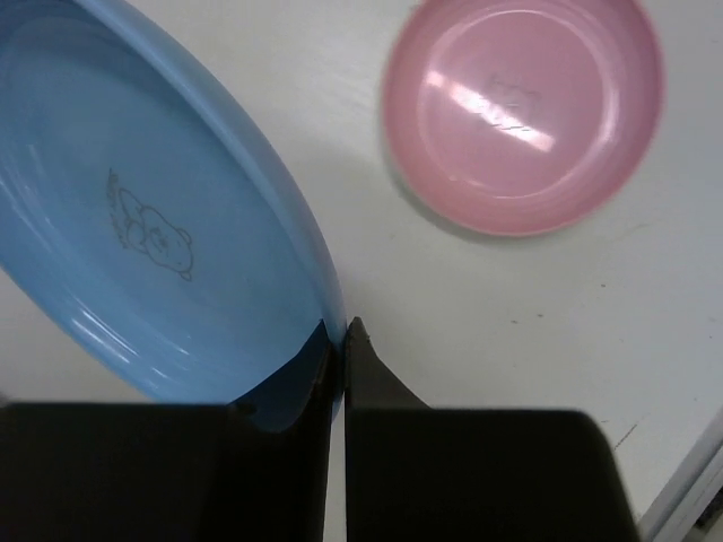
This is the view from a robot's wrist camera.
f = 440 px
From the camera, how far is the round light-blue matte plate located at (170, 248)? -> 17.8cm
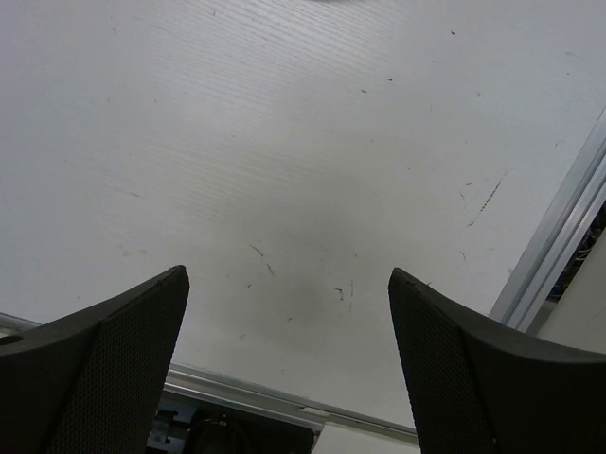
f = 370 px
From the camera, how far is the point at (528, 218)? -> 33.0cm
